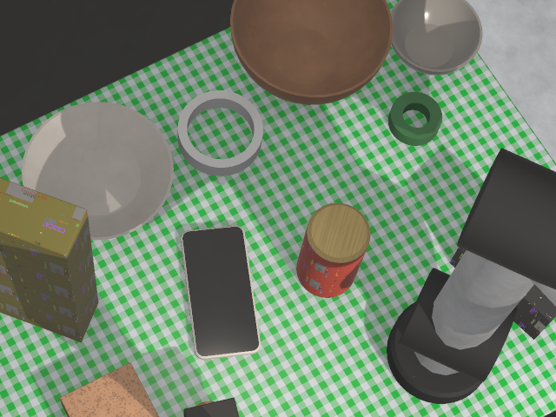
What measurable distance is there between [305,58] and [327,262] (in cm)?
31.2

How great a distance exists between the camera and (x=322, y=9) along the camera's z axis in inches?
63.91

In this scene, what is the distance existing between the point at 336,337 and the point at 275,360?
72 millimetres

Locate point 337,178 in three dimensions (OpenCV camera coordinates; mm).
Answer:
(68, -34, 1560)

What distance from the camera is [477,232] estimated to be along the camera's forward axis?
3.488 ft

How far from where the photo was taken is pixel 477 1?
2.644 metres

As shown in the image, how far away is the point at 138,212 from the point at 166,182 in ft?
0.150

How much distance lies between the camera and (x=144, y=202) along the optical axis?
1516mm

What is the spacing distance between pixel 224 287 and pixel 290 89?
254mm

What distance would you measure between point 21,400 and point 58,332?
0.267 feet

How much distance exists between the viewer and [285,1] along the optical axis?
1.616m

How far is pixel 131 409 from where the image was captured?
4.626 feet

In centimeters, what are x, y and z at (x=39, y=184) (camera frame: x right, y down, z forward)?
(-26.3, -2.6, 151.1)

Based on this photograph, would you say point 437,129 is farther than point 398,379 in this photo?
Yes

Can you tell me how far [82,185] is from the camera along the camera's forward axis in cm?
152.6

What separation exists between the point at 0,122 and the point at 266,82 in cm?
82.1

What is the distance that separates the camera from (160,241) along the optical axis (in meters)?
1.514

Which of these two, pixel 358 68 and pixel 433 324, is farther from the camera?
pixel 358 68

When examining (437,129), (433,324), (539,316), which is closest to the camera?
(433,324)

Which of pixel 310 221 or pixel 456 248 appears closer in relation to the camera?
pixel 310 221

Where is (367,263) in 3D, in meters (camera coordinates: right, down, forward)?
(0.099, 0.061, 1.524)

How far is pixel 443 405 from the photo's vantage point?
1.470 meters

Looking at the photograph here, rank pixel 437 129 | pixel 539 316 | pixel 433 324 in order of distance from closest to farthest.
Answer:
pixel 433 324 → pixel 539 316 → pixel 437 129
